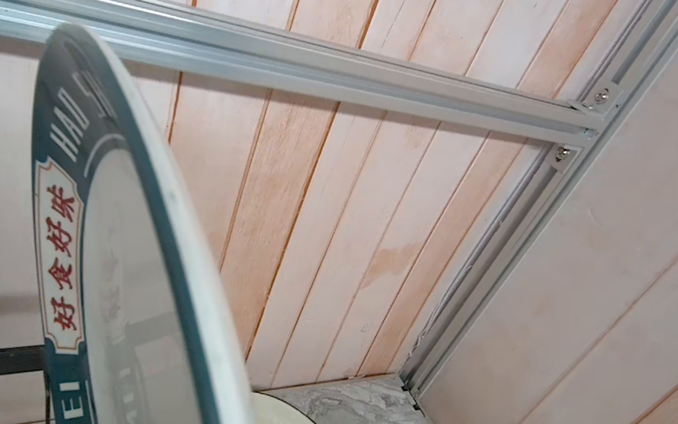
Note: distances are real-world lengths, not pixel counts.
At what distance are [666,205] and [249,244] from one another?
0.403m

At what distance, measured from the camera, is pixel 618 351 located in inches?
21.36

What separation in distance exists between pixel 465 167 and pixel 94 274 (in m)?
0.454

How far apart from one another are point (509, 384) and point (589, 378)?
96 mm

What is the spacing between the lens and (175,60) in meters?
0.297

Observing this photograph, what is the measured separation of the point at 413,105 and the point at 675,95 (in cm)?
28.0

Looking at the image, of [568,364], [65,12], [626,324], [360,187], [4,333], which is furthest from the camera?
[568,364]

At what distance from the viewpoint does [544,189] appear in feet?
1.940

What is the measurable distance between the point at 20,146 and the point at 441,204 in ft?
1.379

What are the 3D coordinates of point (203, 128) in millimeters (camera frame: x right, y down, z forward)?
(-111, -62, 382)

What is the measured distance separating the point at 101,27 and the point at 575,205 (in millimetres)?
510

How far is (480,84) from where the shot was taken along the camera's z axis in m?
0.458

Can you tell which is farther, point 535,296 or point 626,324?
point 535,296

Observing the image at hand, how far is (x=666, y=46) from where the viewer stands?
0.518m

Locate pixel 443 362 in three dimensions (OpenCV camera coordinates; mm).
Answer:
(140, 202, 701)

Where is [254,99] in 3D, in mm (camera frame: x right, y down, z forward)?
(-71, -83, 389)

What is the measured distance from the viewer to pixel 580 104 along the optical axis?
53.1cm

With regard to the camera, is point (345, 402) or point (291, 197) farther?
point (345, 402)

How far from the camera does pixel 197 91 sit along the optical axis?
363 millimetres

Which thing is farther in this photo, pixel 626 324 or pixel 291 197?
pixel 626 324

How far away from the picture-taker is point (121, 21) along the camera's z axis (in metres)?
0.271

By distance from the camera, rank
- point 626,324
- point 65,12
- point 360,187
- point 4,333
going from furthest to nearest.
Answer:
point 626,324 > point 360,187 > point 4,333 > point 65,12

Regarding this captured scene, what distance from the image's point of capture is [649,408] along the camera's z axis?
0.518 metres
